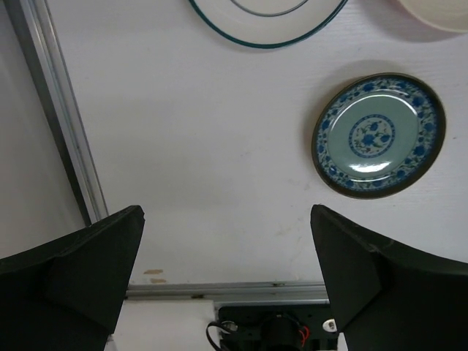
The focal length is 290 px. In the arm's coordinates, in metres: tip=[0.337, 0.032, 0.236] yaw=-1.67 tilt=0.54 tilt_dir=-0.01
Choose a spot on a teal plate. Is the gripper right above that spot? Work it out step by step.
Teal plate: at (379, 135)
Where the gripper would land: (240, 132)
Gap right in the picture: about 0.166 m
Gap up in the picture: about -0.002 m
Picture right, in the arm's axes = (cos(yaw), sin(yaw)) = (cos(-1.67), sin(-1.67)) = (-0.099, -0.995)
Picture up, in the arm's axes = (-sin(yaw), cos(yaw)) = (0.995, -0.099)
Move = gap right * picture right + gap up * picture up = 0.166 * (-0.099, -0.995) + (-0.002) * (0.995, -0.099) = (-0.018, -0.165) m
Target = tip + move = (0.337, 0.032) + (-0.018, -0.165) = (0.319, -0.133) m
Length of the move = sqrt((-0.018)^2 + (-0.165)^2) = 0.166 m
Lined up (within 0.02 m)? 0.166 >= 0.02, so no
